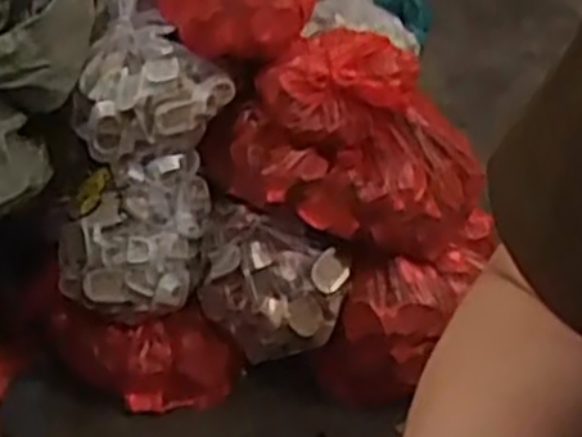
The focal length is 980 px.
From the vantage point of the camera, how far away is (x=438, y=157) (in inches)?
52.40

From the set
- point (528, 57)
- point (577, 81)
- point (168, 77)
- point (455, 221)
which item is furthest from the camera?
point (528, 57)

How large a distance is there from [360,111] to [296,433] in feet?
1.400

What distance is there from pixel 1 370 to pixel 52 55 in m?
0.404

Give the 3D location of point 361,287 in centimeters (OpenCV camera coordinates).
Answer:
(9.2, 9.0, 129.2)

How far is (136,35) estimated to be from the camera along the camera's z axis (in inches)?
49.34

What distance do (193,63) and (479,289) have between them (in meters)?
0.875

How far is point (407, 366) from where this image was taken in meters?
1.278

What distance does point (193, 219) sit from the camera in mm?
1266

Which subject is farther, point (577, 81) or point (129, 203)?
point (129, 203)

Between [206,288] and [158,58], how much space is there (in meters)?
0.297

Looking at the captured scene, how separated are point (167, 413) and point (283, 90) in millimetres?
445

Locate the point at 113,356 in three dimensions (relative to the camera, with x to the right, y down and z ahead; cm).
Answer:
(-22.6, 17.6, 124.1)

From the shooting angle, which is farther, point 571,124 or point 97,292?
point 97,292

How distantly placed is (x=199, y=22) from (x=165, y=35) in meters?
0.065

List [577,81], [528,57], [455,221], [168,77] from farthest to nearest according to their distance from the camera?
[528,57]
[455,221]
[168,77]
[577,81]

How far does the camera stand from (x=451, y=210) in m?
1.317

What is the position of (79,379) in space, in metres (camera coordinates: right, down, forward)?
(-0.276, 0.210, 1.265)

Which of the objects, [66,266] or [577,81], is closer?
[577,81]

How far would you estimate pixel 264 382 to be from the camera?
52.63 inches

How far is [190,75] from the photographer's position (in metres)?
1.200

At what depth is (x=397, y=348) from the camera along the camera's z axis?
1278 mm

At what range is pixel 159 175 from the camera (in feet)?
4.050
